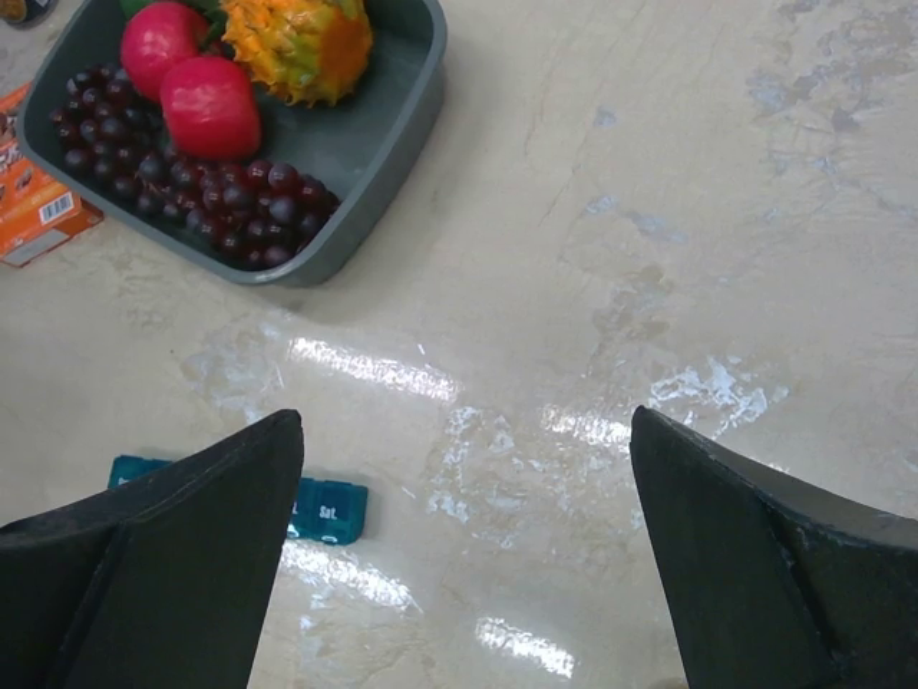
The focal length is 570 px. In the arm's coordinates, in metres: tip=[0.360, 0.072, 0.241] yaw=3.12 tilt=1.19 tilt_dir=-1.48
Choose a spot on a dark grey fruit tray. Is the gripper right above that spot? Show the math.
Dark grey fruit tray: at (362, 144)
Spot straight below the gripper: (558, 482)
Offset right in the picture ≈ -0.144 m
Offset up in the picture ≈ 0.265 m
Picture right, in the arm's axes = (cos(yaw), sin(yaw)) = (cos(3.12), sin(3.12)) = (-1.000, 0.022)
Picture up, in the arm's axes = (-sin(yaw), cos(yaw)) = (-0.022, -1.000)
Move = offset right × picture right + offset up × picture up = -0.144 × (-1.000, 0.022) + 0.265 × (-0.022, -1.000) = (0.138, -0.268) m
New position = tip + move = (0.360, 0.072) + (0.138, -0.268) = (0.498, -0.196) m
Length of the move = √(0.138² + (-0.268)²) = 0.301 m
Lined up (within 0.02 m)? 0.301 ≥ 0.02, so no
